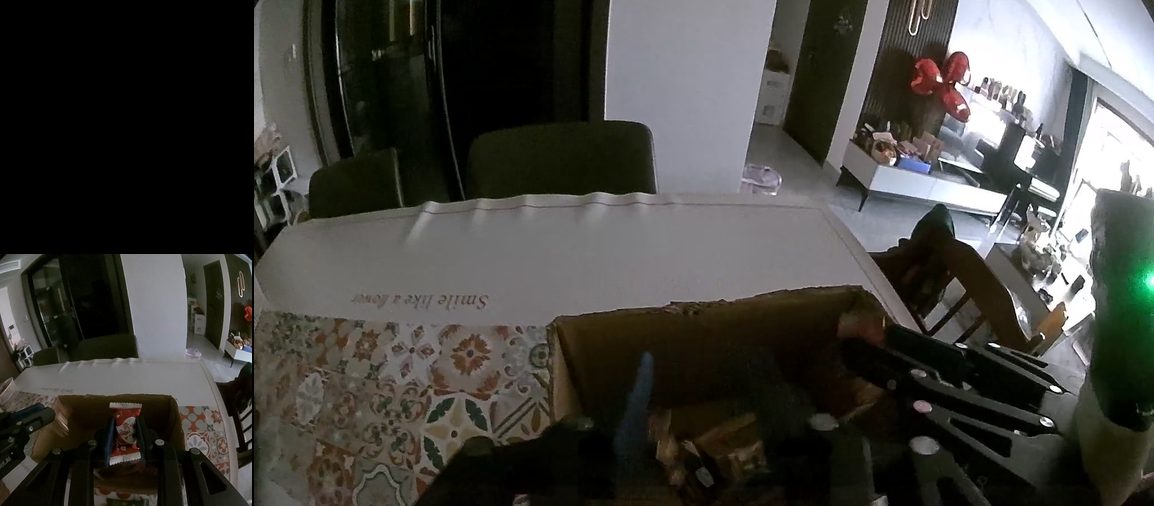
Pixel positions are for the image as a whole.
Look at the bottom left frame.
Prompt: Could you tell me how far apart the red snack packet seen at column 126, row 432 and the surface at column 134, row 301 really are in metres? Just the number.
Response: 1.237

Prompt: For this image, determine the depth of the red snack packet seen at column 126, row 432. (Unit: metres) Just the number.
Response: 0.105

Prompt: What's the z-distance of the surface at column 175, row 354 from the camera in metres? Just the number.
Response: 1.309

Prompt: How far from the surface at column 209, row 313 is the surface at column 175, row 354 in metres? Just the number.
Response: 2.177

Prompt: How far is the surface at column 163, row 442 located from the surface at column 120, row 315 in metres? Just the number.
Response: 1.487

